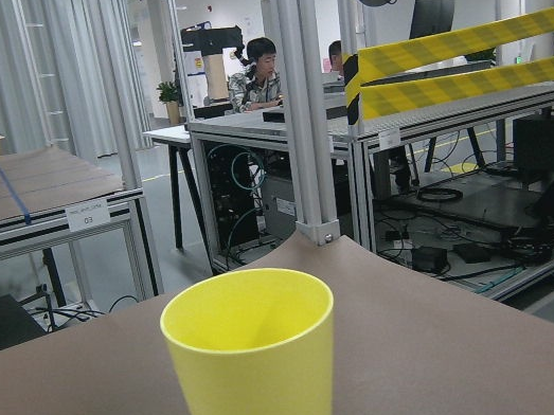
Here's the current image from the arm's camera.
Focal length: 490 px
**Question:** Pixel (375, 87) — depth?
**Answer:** 136.5 centimeters

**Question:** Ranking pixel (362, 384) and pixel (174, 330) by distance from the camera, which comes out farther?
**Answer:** pixel (362, 384)

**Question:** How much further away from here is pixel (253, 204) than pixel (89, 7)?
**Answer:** 164.9 centimeters

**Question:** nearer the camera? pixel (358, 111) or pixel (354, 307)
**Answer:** pixel (354, 307)

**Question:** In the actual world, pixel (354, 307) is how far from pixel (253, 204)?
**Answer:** 218.6 centimeters

